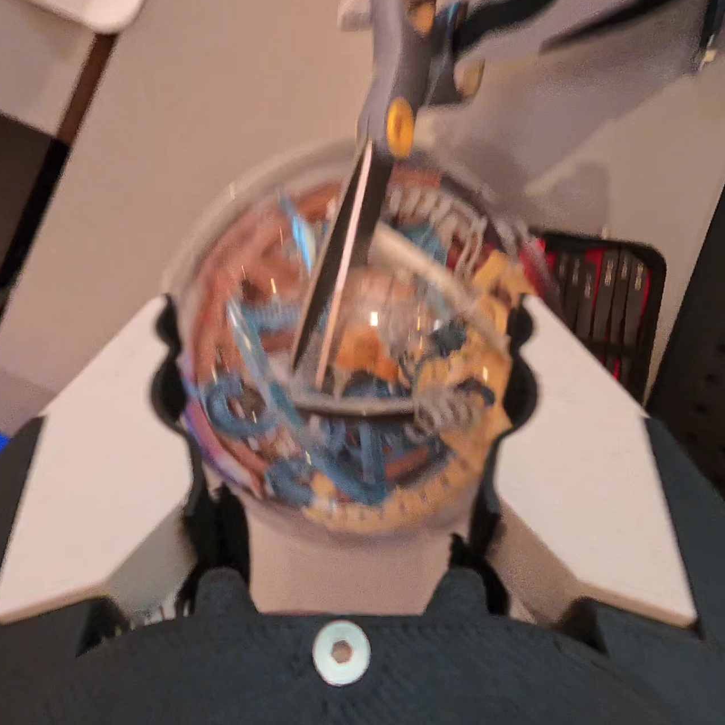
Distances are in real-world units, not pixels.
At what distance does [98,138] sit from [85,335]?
0.531 ft

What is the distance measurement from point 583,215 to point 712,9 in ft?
0.526

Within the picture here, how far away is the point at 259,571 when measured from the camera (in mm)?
374

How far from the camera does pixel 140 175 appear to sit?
1.161 ft

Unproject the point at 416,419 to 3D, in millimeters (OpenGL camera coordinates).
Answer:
(19, -20, -169)

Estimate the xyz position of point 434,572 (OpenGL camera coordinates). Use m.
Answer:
(0.054, -0.161, -0.366)

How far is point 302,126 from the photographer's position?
0.343 m

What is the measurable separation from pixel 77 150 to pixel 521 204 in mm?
358

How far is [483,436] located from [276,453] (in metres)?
0.078

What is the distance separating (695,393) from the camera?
32.5 centimetres

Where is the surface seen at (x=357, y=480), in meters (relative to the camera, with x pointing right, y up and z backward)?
(-0.002, -0.044, -0.174)

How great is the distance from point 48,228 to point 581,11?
39.6cm

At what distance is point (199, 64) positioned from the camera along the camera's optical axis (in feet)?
1.128

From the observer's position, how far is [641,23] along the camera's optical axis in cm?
32.2

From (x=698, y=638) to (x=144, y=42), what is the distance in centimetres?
46.2

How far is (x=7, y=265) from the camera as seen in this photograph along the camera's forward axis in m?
0.370

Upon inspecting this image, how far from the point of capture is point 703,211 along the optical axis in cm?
33.1

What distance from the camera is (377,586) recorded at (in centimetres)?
36.9
